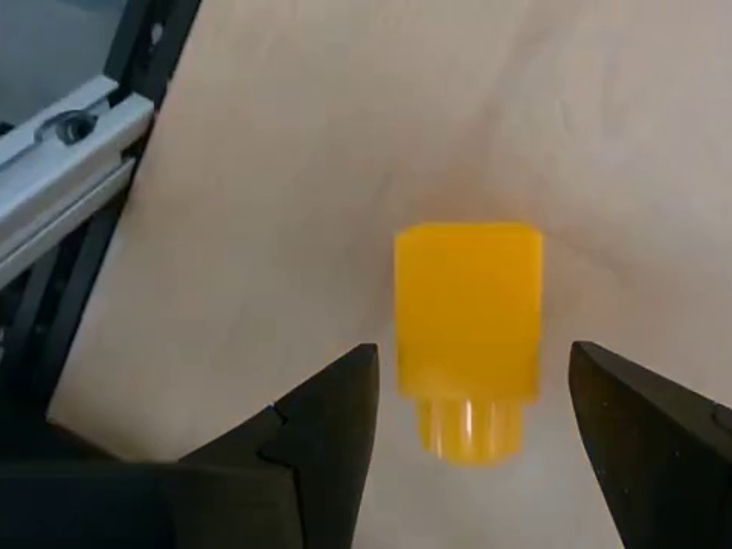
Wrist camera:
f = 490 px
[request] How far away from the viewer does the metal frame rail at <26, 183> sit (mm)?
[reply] 120
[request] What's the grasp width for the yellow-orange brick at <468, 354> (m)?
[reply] 0.030
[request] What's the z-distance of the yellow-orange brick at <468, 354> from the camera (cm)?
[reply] 10.4
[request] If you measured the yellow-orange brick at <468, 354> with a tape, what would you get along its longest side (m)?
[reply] 0.054
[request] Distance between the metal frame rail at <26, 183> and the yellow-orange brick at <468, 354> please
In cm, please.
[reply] 11.5
